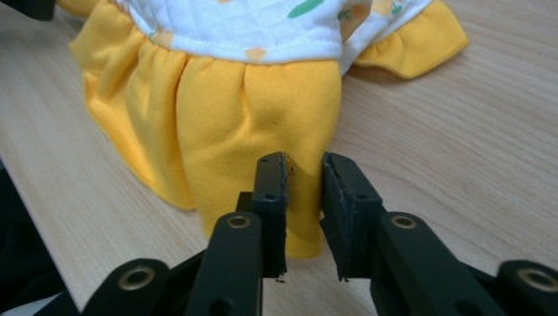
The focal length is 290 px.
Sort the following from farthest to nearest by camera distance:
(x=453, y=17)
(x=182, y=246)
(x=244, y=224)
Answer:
(x=453, y=17) → (x=182, y=246) → (x=244, y=224)

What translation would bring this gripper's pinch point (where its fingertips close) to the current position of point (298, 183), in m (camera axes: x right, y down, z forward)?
(-0.002, 0.002, -0.014)

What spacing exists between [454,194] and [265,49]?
10.3cm

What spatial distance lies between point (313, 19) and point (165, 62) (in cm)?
6.2

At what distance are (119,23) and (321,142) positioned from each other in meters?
0.14

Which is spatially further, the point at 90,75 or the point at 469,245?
the point at 90,75

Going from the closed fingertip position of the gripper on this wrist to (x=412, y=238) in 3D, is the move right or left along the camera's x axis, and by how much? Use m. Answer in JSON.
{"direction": "right", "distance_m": 0.020}

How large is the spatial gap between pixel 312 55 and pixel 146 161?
10.3 cm

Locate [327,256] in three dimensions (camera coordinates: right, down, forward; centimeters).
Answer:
(1.9, 3.9, 11.3)

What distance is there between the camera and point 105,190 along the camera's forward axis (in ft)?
0.52

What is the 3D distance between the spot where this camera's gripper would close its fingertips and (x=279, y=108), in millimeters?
30

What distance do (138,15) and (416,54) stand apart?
0.488 feet

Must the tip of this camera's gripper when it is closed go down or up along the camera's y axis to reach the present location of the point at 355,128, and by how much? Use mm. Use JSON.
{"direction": "up", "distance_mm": 22}

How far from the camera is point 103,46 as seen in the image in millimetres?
172

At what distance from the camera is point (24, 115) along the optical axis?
19.7 centimetres

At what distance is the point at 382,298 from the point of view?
66 millimetres

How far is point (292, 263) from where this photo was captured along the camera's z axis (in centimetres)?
11.5

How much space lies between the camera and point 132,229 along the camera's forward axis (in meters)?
0.14

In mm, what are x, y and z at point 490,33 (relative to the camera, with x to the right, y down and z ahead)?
(120, -70, 161)

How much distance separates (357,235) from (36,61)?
27.6cm

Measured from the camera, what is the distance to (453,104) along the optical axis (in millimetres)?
145

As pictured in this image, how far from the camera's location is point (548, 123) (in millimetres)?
132

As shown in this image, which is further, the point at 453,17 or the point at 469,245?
the point at 453,17

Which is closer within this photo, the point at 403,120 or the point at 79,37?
the point at 403,120

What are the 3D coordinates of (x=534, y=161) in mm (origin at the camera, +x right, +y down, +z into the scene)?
(113, 2, 126)

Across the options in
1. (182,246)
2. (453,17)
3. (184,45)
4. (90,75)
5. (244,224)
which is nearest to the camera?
(244,224)

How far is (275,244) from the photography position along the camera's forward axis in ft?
0.25
